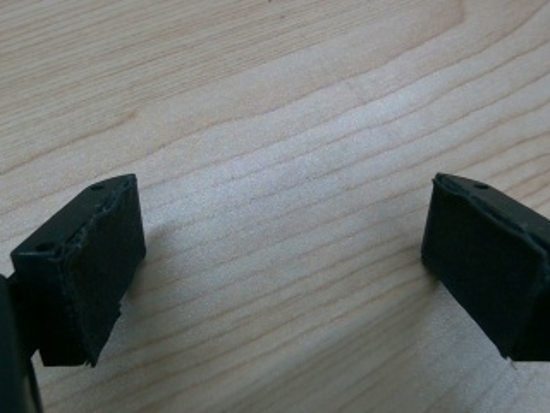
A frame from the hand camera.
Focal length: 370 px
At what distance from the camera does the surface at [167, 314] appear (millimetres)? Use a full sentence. The camera sees the surface at [167, 314] at a depth of 94 mm.
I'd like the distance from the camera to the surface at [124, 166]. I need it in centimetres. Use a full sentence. Relative to the camera, the surface at [124, 166] sits at a depth of 11.0 cm.
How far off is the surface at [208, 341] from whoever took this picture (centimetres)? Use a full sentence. The surface at [208, 341] is at a depth of 9.2 cm.
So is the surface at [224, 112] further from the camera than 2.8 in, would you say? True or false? True.
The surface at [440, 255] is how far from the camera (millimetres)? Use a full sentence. The surface at [440, 255] is at a depth of 89 mm.
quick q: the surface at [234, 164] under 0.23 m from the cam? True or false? True.
